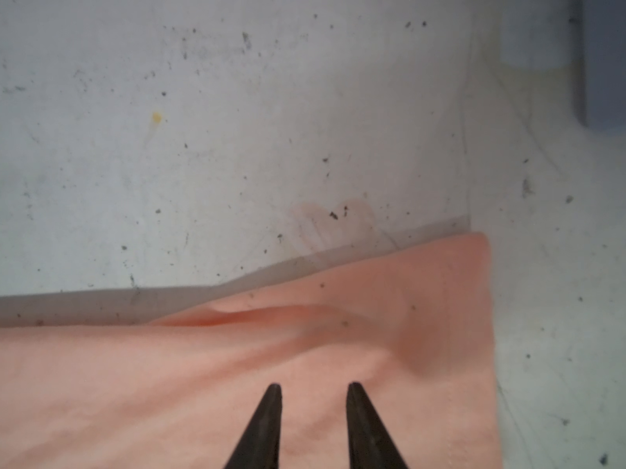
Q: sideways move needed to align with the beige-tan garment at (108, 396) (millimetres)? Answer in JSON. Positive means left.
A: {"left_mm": 97}
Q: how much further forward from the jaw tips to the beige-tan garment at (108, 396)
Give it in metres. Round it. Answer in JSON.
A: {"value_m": 0.02}
